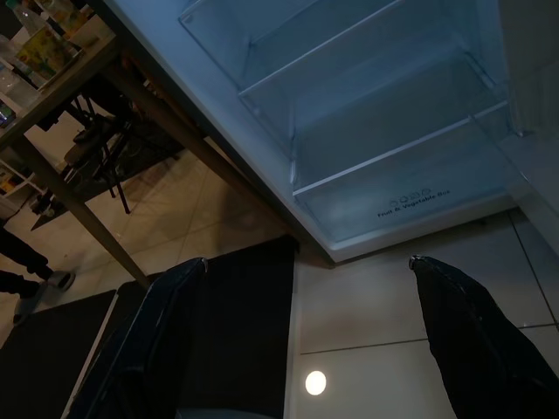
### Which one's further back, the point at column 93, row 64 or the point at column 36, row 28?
point at column 36, row 28

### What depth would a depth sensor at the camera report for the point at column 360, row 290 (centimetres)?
84.6

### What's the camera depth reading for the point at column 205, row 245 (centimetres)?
131.0

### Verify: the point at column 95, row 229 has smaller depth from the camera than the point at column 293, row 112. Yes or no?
no

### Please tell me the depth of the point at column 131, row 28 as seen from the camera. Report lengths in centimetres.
53.1

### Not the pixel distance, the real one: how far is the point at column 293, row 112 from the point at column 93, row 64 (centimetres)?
46.6

